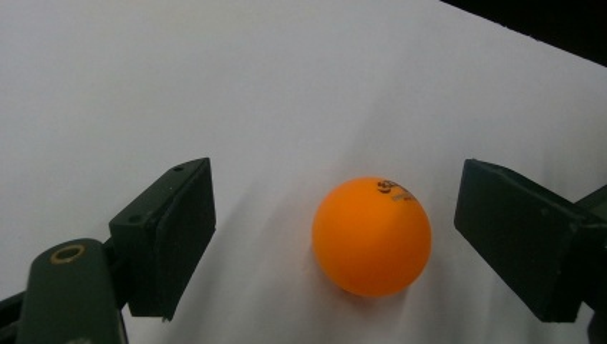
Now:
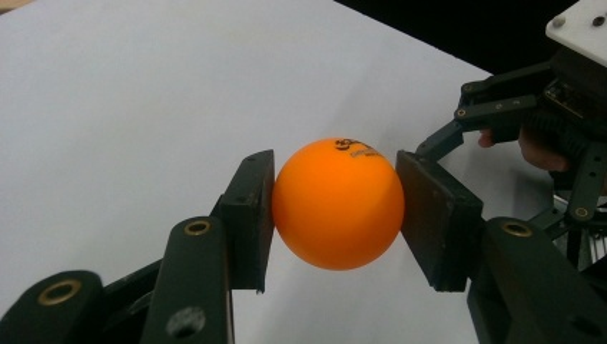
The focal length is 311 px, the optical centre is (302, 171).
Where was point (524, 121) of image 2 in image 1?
moved
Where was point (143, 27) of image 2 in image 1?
out of view
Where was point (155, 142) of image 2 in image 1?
out of view
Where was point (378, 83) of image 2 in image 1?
[418, 88]
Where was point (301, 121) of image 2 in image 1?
[278, 171]
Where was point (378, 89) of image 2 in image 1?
[419, 99]
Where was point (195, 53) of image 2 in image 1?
[89, 48]
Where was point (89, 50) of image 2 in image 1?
out of view
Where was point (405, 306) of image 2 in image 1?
out of view
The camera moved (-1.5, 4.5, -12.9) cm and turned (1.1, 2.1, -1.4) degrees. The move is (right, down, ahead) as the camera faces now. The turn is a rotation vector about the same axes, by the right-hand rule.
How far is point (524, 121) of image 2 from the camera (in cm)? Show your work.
In image 1: it moved, so can't triangulate
Depth by eye: about 20.7 cm
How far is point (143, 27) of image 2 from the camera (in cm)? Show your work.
In image 1: out of view, so can't triangulate
Depth by eye: about 28.7 cm
